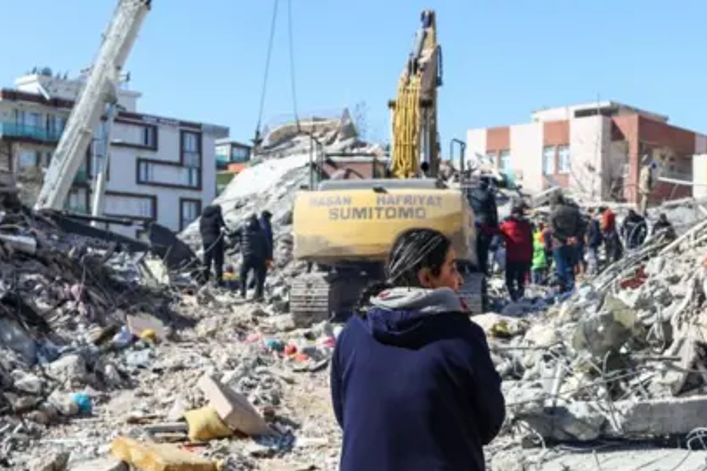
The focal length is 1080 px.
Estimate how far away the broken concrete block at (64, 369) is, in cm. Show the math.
Edge pixels: (45, 370), (88, 370)
Physical span ≈ 35.7 cm
Span in pixels = 88 - 45 = 43 px
Distance from the camera = focal length × physical span / span in pixels = 1080 × 35.7 / 43 = 896.7 cm
